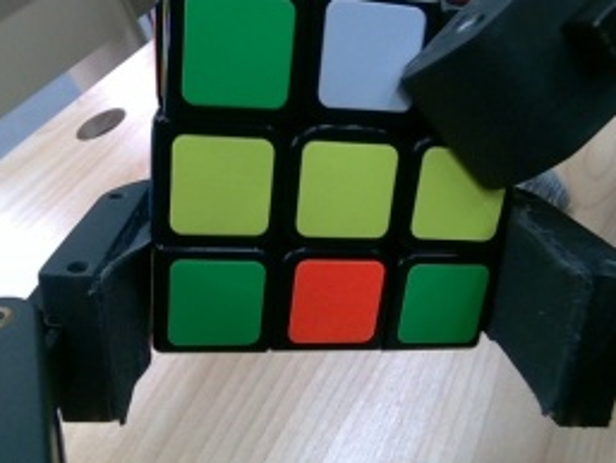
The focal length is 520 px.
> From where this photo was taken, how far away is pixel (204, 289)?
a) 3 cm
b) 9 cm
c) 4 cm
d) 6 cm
b
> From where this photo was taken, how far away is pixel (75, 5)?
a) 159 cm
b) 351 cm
a
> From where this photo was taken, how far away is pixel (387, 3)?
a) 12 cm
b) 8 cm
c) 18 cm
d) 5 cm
b
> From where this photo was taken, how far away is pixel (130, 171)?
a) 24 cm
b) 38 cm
b
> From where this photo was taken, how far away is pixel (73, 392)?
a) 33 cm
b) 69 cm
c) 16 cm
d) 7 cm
d
